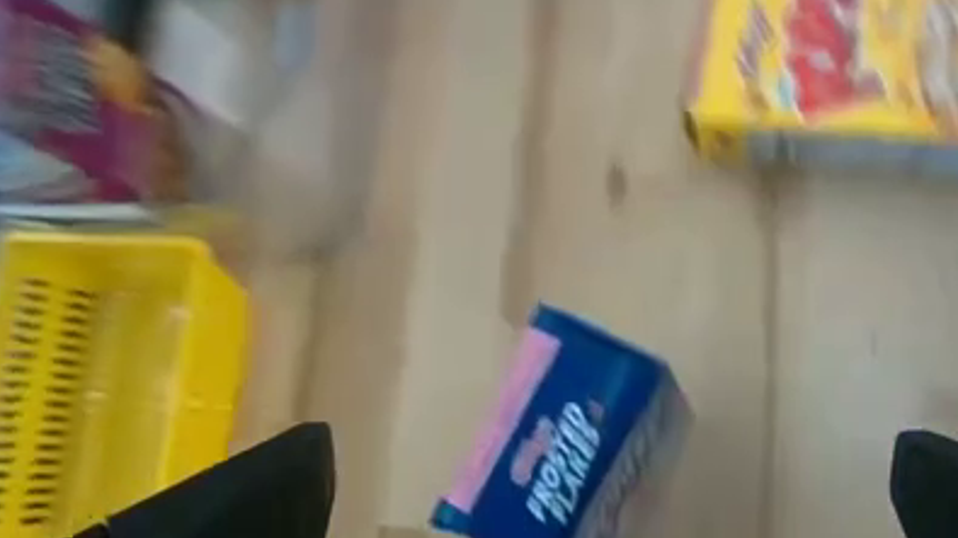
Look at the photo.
Would a gripper starting at the right edge of the image have less or more risk of hitting the yellow bin at pixel 110,328 than one at the left edge? Answer: Less
Should the operator aim the camera further left or right to frame the yellow bin at pixel 110,328 in the middle? Answer: Left
